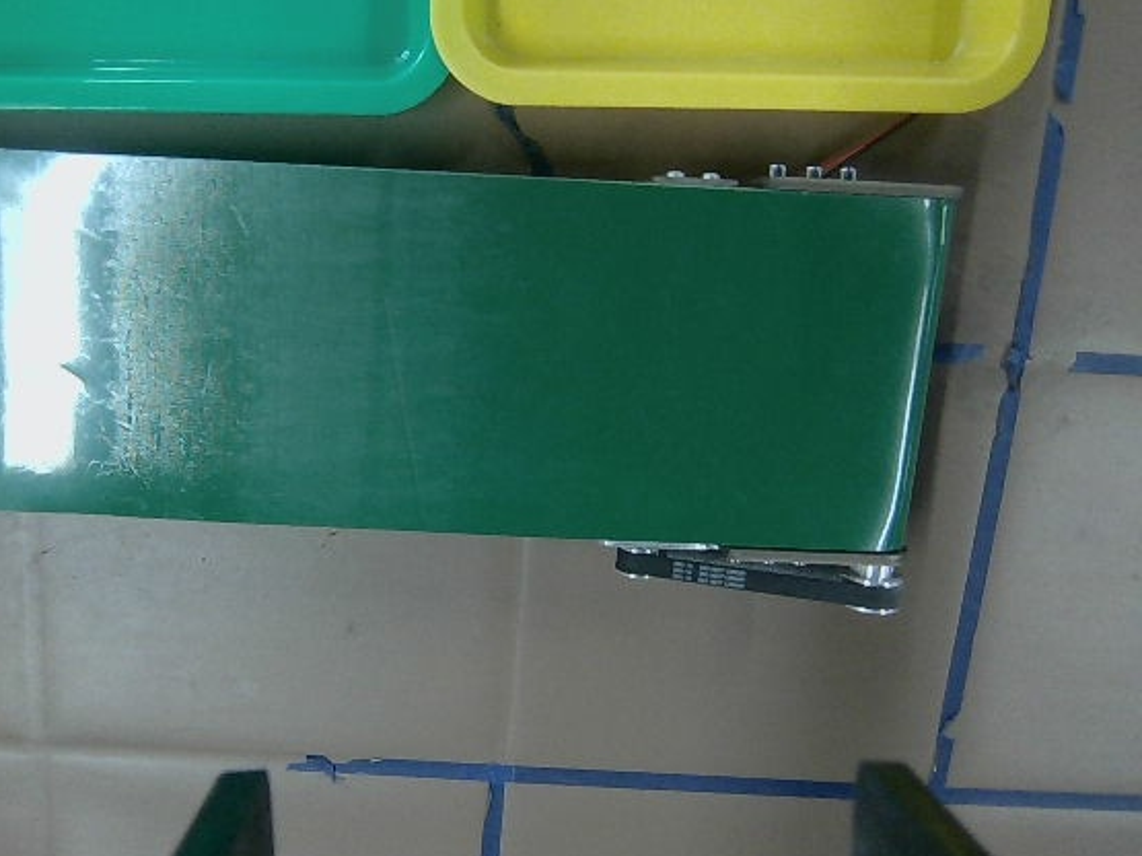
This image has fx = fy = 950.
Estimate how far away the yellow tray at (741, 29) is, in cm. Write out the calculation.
True span ~ 25.8 cm
Edge pixels: (435, 29), (1044, 29)
Span in the image = 1044 - 435 = 609 px
Distance = focal length * true span / span in the image = 950 * 25.8 / 609 = 40.2 cm
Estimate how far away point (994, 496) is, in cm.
47.7
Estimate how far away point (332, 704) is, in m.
0.500
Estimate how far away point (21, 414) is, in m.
0.392
